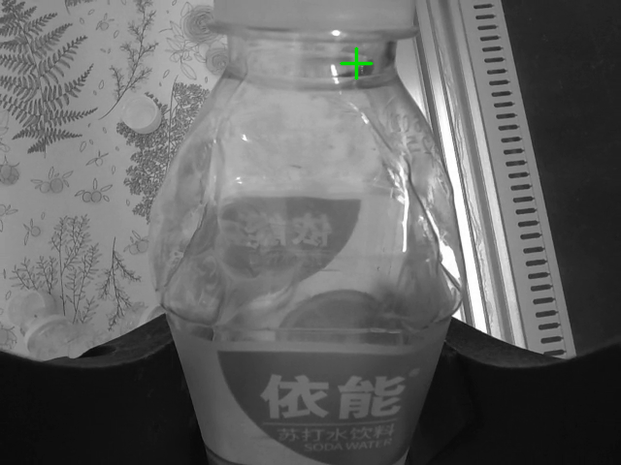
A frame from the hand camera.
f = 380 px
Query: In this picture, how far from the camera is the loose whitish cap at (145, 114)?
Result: Approx. 33 cm
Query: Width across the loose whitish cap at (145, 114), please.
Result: Approx. 3 cm
